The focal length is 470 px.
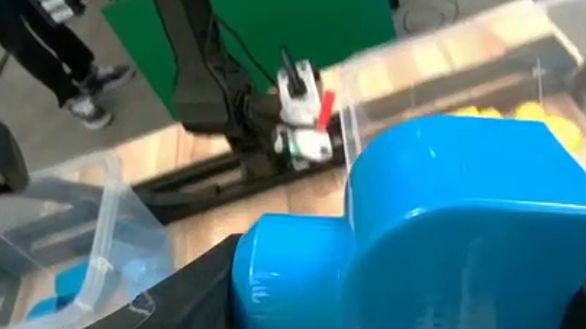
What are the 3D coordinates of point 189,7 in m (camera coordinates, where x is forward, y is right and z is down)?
(0.442, -0.092, -0.142)

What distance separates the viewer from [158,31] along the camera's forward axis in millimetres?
1519

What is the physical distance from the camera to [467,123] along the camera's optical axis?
82 mm

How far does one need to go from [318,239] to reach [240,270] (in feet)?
0.052

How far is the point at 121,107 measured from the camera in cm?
248.5

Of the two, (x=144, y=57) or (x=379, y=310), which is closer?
(x=379, y=310)

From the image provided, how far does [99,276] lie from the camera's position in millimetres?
398

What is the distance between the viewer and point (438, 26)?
201.3cm

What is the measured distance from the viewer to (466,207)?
63 mm

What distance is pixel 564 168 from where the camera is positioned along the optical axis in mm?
71

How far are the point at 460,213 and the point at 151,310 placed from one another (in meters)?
0.046

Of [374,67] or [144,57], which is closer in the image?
[374,67]

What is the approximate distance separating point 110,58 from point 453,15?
6.161 ft

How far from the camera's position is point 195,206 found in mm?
597

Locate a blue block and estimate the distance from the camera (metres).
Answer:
(457, 254), 0.066 metres

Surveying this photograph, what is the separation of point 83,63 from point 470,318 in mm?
2764

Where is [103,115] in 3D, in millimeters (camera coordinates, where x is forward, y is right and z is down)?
(2430, -923, -241)

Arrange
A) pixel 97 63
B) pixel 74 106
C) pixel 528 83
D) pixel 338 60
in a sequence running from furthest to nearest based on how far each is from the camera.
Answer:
1. pixel 97 63
2. pixel 74 106
3. pixel 338 60
4. pixel 528 83
